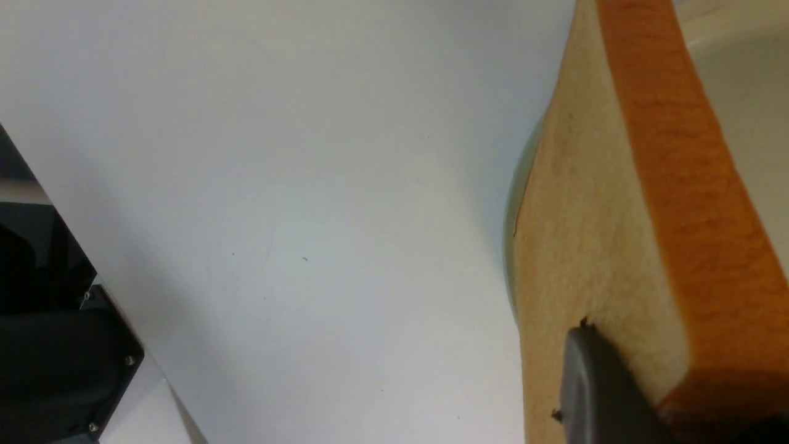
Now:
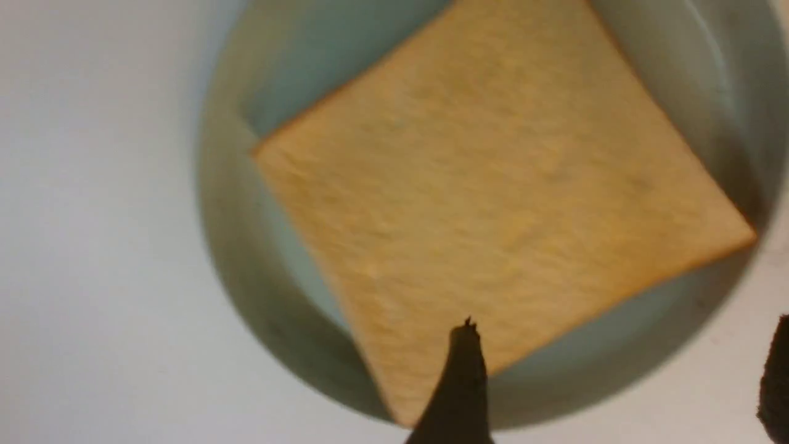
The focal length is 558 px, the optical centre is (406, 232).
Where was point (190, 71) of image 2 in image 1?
[493, 159]
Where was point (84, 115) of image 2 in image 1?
[402, 193]
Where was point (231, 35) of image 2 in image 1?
[540, 132]
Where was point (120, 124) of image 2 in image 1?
[430, 201]
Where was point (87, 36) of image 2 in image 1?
[410, 132]
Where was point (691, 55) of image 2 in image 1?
out of view
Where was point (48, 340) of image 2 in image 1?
[353, 373]
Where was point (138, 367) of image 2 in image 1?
[425, 406]
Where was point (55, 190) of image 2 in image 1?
[372, 251]
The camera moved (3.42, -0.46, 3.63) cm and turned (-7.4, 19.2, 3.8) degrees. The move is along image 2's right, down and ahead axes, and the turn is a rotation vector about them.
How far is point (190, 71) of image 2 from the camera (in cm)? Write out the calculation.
In image 1: (493, 159)
Lens distortion: small
With the camera's turn undone = (493, 159) rotated by (7.4, -19.2, -3.8) degrees = (296, 83)
Parallax in x = 296 - 190 = 106 px
Pixels from centre = 296 - 406 = -110 px
Depth = (focal length * move right - pixels from centre * move ahead) / parallax = (558 * 3.42 - (-110) * 3.63) / 106 = (1908.36 - (-399.3)) / 106 = 2307.66 / 106 = 21.8 cm
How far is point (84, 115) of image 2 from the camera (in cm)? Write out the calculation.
In image 1: (402, 193)
Lens distortion: small
With the camera's turn undone = (402, 193) rotated by (7.4, -19.2, -3.8) degrees = (200, 121)
Parallax in x = 200 - 84 = 116 px
Pixels from centre = 200 - 406 = -206 px
Depth = (focal length * move right - pixels from centre * move ahead) / parallax = (558 * 3.42 - (-206) * 3.63) / 116 = (1908.36 - (-747.78)) / 116 = 2656.14 / 116 = 22.9 cm
